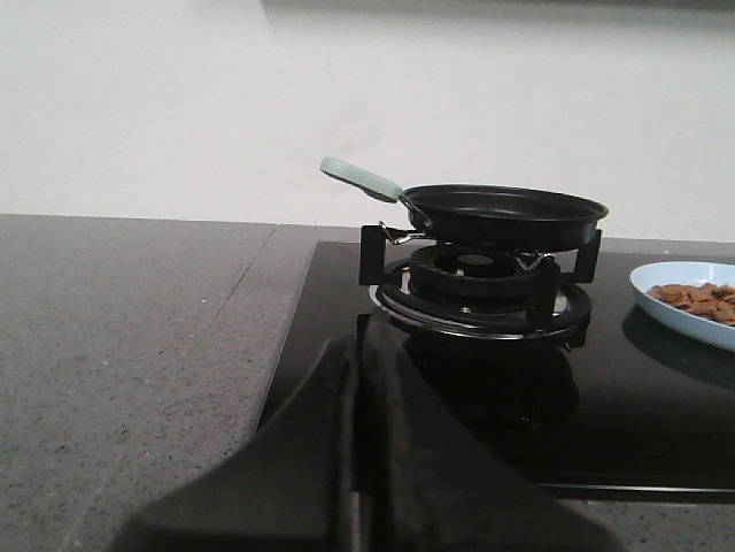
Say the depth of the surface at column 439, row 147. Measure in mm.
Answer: By my estimate, the surface at column 439, row 147 is 728 millimetres from the camera.
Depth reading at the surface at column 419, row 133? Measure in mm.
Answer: The estimated depth of the surface at column 419, row 133 from the camera is 722 millimetres.
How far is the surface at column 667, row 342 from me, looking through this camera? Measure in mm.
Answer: The z-distance from the camera to the surface at column 667, row 342 is 422 millimetres.
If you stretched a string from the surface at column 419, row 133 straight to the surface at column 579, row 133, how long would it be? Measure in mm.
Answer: The surface at column 579, row 133 lies at a distance from the surface at column 419, row 133 of about 204 millimetres.
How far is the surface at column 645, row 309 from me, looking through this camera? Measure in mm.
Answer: The distance between the lens and the surface at column 645, row 309 is 457 millimetres.
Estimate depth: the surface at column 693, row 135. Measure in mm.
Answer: From where the picture was taken, the surface at column 693, row 135 is about 725 millimetres away.
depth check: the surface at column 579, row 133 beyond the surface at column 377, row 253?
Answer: yes
